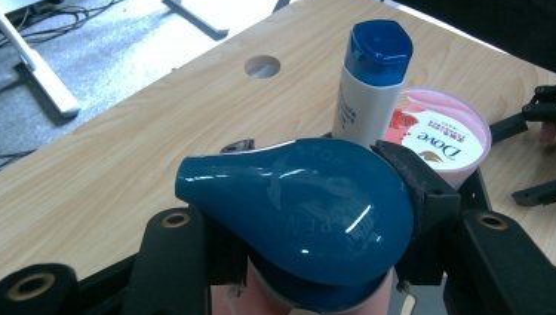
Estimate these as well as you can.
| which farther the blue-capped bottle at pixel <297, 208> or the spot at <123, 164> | The spot at <123, 164>. |
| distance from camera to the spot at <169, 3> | 173.1 centimetres. |
